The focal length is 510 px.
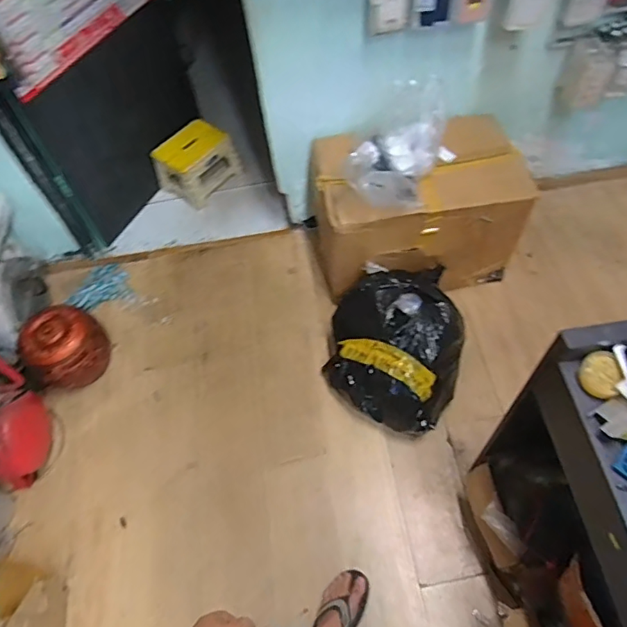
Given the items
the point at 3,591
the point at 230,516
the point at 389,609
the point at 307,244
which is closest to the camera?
the point at 3,591

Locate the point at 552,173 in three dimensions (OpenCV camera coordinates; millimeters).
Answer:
(939, -549, 1916)

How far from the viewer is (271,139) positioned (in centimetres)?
161.5

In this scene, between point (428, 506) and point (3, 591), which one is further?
point (428, 506)

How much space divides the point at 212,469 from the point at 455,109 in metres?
1.38

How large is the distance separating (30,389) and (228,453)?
612 millimetres

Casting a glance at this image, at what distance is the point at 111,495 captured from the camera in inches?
60.45

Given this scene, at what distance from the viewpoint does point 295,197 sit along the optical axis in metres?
1.82

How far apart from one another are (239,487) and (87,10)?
5.048 ft

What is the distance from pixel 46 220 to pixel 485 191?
1.44 metres

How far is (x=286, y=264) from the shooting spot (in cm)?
189.2

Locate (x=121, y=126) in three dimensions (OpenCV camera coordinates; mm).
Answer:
(-698, -687, 1842)

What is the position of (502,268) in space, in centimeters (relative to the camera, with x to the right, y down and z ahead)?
(65.5, -15.8, 171.8)

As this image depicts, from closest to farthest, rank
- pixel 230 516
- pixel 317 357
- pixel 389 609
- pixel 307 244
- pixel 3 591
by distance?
pixel 3 591
pixel 389 609
pixel 230 516
pixel 317 357
pixel 307 244

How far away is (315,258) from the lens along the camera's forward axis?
6.147ft

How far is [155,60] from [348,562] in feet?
5.92

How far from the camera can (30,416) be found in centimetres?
149.3

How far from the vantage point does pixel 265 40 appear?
1.33 meters

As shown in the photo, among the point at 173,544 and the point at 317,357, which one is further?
the point at 317,357

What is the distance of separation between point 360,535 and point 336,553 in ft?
0.26

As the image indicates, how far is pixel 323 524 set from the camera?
144.1 centimetres

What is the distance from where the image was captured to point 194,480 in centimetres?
152.1

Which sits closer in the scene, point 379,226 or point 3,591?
point 3,591
